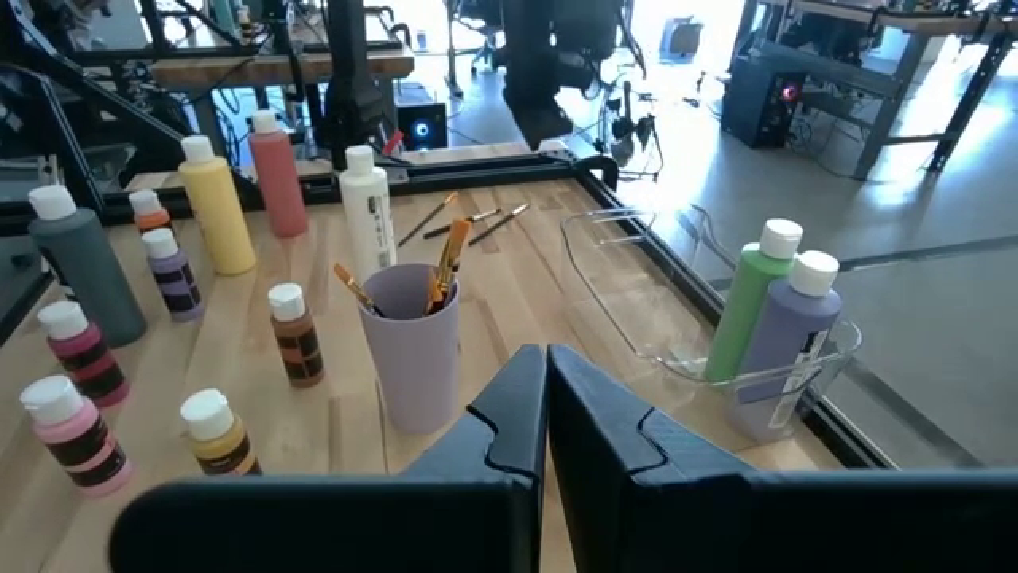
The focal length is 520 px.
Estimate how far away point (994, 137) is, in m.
3.40
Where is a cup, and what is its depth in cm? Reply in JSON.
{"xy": [411, 339], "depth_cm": 37.5}
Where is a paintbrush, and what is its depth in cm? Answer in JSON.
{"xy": [450, 198], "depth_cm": 80.6}
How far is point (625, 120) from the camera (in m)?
2.54
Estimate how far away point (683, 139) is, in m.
3.34
